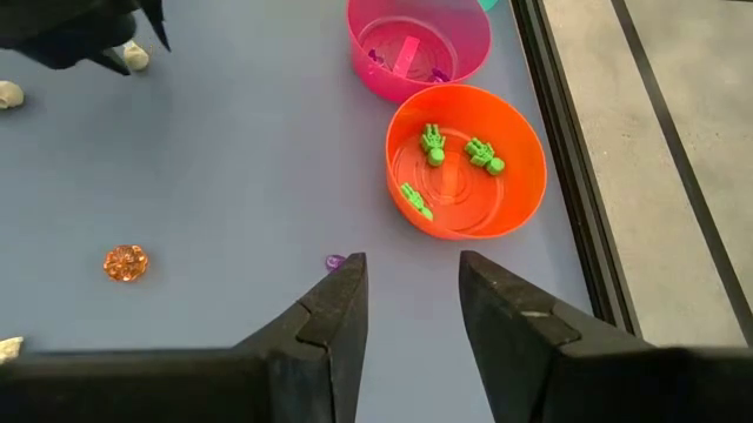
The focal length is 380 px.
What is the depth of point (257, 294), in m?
0.252
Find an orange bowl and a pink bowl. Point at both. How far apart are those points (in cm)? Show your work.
Orange bowl: pixel (482, 205), depth ≈ 30.2 cm
Pink bowl: pixel (419, 39), depth ≈ 34.6 cm
Offset in the image plane ≈ 15.7 cm
Depth offset = 34.6 - 30.2 = 4.4 cm
Straight-line distance = sqrt(offset in the image plane^2 + depth offset^2) = sqrt(15.7^2 + 4.4^2) = 16.3 cm
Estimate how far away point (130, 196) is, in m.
0.258
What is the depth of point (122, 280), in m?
0.237
